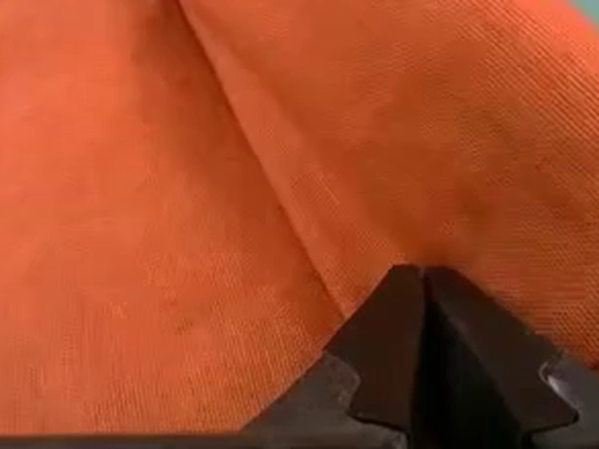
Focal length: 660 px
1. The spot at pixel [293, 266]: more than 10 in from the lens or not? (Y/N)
N
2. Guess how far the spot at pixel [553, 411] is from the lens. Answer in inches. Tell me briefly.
Looking through the camera, the spot at pixel [553, 411] is about 2.4 in away.
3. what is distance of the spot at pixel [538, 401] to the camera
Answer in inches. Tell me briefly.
The distance from the camera to the spot at pixel [538, 401] is 2.5 in.
